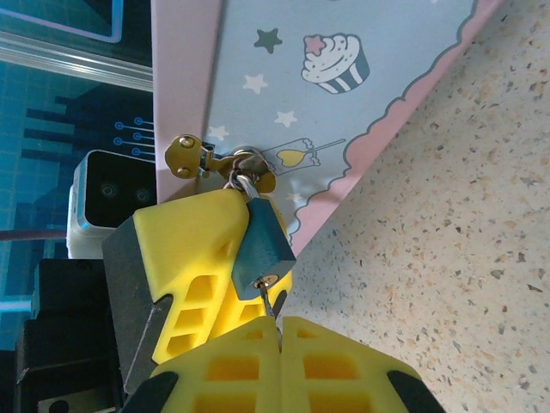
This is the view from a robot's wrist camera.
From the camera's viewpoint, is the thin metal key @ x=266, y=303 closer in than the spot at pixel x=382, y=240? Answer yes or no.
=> Yes
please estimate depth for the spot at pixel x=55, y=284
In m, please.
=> ~0.133 m
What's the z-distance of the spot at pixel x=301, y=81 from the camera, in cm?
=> ~9.2 cm
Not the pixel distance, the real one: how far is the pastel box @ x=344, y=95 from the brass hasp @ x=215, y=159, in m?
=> ~0.048 m
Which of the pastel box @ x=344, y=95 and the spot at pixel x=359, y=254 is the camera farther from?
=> The spot at pixel x=359, y=254
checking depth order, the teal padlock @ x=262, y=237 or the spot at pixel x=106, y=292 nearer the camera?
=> The teal padlock @ x=262, y=237
